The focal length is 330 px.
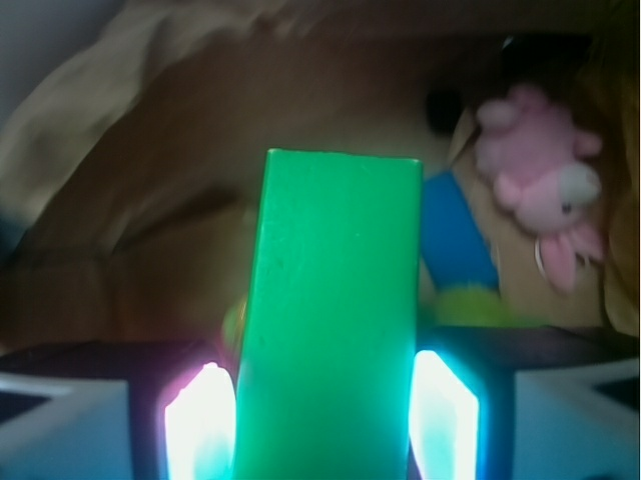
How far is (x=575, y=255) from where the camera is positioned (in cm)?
16.2

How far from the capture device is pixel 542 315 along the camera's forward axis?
6.78 inches

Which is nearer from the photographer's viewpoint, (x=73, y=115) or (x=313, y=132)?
(x=73, y=115)

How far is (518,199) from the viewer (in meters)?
0.152

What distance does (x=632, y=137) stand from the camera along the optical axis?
0.107 meters

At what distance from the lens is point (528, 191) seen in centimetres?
14.9

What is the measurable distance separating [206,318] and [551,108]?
0.650ft

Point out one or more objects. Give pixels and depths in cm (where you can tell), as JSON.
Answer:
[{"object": "green block", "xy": [331, 319]}, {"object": "pink plush toy", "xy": [542, 185], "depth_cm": 14.4}, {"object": "blue block", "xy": [457, 234], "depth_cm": 16.1}]

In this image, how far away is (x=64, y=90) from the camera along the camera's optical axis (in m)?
0.101

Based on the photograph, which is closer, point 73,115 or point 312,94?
point 73,115

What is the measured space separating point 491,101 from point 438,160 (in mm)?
42

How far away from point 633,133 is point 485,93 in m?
0.074

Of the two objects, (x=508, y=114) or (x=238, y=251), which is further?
(x=238, y=251)

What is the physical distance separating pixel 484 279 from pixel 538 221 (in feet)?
0.123

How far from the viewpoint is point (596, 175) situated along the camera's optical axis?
5.19 inches

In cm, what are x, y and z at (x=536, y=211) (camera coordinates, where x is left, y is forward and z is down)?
(-10.9, 15.0, -1.5)

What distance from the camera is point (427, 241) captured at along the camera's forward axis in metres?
0.163

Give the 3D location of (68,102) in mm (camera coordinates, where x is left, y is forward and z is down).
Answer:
(77, 102, -47)
